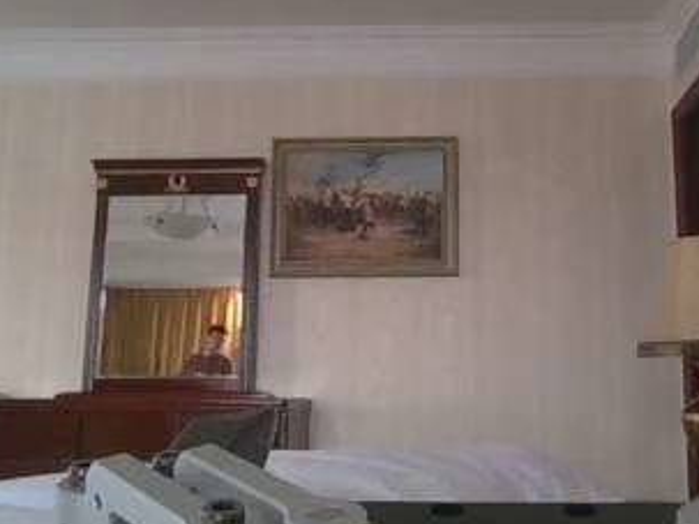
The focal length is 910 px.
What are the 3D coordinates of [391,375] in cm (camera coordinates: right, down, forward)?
(17.1, 44.5, 361.2)

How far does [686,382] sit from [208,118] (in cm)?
221.0

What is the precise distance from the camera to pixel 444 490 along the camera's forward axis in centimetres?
116.0

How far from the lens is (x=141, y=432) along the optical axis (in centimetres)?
326.9

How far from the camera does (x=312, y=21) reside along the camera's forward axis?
12.278 ft

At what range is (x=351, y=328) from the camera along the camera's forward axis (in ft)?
12.002

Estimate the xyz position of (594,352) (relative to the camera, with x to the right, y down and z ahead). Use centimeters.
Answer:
(97.0, 35.7, 352.1)

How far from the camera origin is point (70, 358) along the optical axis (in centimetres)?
377.6

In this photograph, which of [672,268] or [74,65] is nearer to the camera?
[672,268]

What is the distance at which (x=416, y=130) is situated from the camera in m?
3.744

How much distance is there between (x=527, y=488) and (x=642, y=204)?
2.532m

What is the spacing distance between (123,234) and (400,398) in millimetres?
1306

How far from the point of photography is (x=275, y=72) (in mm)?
3854

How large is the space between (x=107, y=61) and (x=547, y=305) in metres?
2.126

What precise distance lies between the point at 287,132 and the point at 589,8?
1.342m

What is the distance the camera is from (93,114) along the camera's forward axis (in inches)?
154.37

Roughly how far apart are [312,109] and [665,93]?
1.481 meters

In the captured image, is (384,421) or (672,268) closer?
(672,268)

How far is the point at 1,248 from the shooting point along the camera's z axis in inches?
152.70

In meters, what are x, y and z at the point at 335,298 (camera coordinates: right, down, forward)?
(-0.048, 0.146, 3.684)
